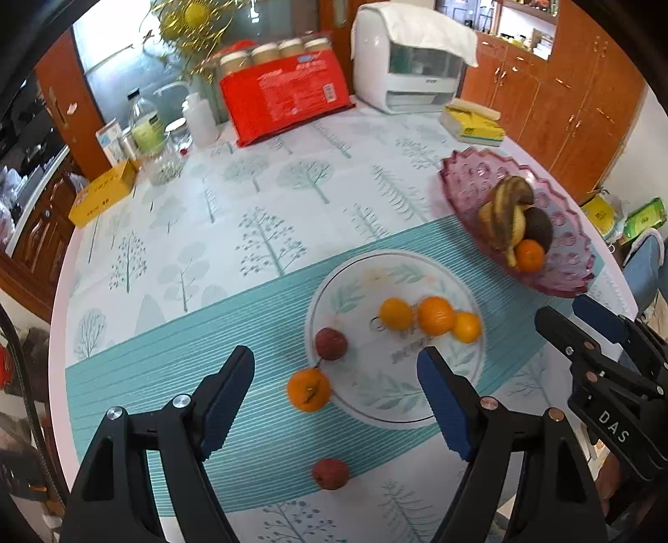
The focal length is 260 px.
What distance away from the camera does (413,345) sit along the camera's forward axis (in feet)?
0.833

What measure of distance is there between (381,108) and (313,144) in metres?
0.224

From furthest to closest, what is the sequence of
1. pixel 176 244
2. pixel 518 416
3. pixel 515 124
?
pixel 515 124 → pixel 176 244 → pixel 518 416

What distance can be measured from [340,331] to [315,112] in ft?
1.516

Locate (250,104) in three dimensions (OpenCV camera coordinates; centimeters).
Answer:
(-15.3, -33.5, 37.8)

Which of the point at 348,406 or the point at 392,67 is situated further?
the point at 392,67

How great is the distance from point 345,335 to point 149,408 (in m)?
0.246

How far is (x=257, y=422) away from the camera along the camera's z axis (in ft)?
0.710

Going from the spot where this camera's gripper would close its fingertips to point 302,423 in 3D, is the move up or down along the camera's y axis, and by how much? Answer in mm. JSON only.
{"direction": "down", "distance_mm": 98}

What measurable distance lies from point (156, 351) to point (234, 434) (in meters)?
0.138

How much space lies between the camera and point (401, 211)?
1.139 ft

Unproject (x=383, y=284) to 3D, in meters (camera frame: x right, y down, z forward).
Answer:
(0.058, 0.001, 0.290)

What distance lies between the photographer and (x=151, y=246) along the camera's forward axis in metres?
0.326

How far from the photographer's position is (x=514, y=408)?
0.209 m

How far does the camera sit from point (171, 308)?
27.5cm

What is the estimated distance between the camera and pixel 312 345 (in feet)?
0.840

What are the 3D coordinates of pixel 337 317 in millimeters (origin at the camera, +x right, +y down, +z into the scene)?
(5, 36, 271)

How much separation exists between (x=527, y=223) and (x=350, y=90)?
1.907 ft

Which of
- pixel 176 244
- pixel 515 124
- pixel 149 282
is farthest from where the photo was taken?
pixel 515 124

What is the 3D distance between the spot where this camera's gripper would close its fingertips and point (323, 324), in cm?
13.7

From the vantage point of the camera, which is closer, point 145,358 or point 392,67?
point 145,358

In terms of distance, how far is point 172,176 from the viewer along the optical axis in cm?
40.8

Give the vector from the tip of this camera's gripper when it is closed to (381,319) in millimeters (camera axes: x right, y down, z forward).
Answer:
(49, 2, 123)

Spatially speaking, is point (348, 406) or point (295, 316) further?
point (295, 316)

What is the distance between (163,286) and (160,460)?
22.4cm

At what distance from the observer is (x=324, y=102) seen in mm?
458

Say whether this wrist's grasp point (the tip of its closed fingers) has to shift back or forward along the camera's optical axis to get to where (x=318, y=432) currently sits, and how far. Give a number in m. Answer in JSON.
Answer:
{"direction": "forward", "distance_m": 0.082}
